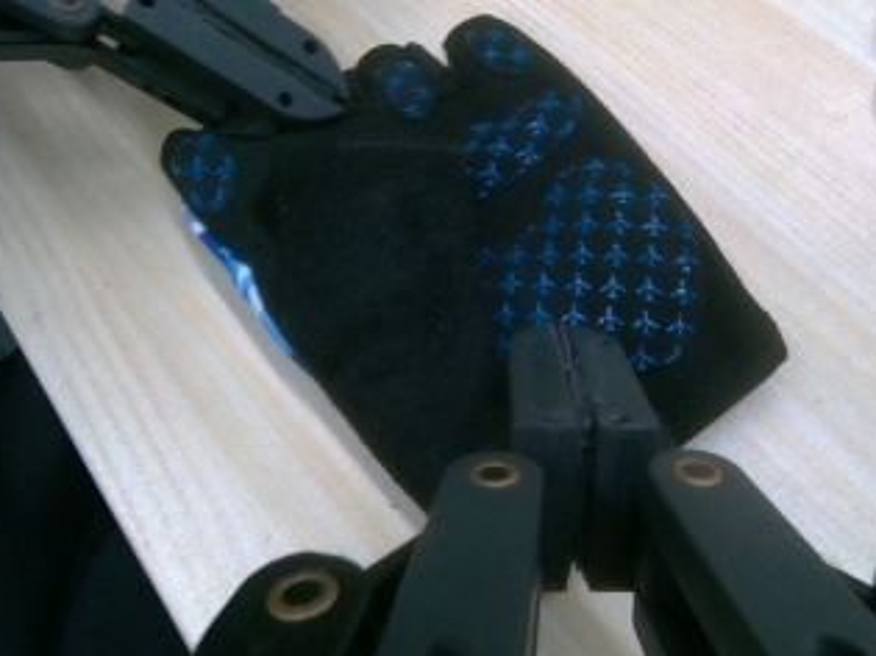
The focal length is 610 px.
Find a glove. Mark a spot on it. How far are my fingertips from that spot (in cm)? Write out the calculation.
Where the fingertips would meet: at (549, 379), depth ~ 11.2 cm
Glove: at (460, 215), depth ~ 10.8 cm
Forward = object depth - fingertip depth = 10.8 - 11.2 = -0.4 cm
Right of the fingertips ~ -1.6 cm
Down from the fingertips ~ -3.0 cm
Total distance = sqrt(forward**2 + right**2 + down**2) = sqrt((-0.4)**2 + (-1.6)**2 + (-3.0)**2) = 3.4 cm
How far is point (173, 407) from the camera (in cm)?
12.3
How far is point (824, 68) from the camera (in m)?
0.144
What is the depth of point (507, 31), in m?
0.135
